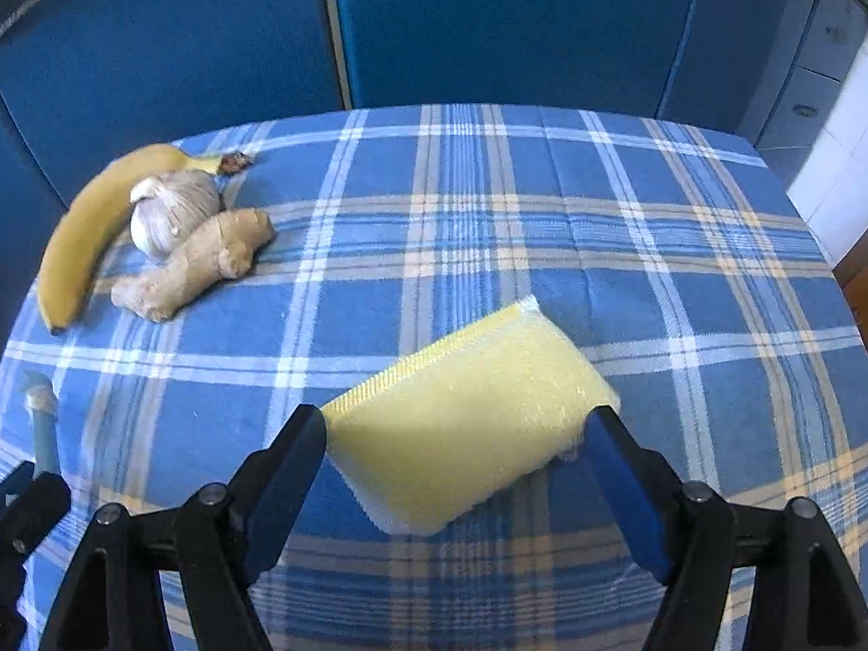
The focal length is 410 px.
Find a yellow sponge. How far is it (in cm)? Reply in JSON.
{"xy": [475, 427], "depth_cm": 11.9}
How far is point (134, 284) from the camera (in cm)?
14.7
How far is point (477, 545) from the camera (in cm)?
11.2
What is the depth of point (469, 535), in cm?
11.4
